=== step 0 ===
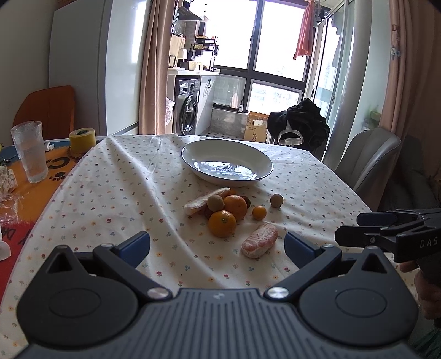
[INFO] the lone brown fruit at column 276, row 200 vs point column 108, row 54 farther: point column 108, row 54
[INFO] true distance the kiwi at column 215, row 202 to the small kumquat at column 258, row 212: 3.3 in
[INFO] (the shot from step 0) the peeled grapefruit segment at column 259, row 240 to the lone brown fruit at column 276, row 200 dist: 4.8 in
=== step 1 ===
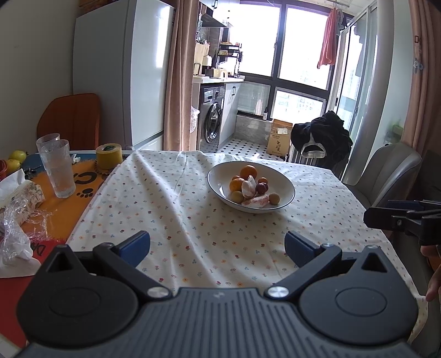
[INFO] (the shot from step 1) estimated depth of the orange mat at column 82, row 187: 17.3 in
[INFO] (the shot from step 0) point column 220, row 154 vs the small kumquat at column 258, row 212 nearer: the small kumquat at column 258, row 212
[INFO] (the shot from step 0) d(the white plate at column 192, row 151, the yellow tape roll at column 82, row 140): 12.1 in
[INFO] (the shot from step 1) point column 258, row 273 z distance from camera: 11.9 in
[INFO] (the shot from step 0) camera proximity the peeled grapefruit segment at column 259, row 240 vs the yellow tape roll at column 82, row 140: the peeled grapefruit segment
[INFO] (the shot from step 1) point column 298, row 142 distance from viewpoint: 52.1 in
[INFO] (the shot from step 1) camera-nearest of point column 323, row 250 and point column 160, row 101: point column 323, row 250
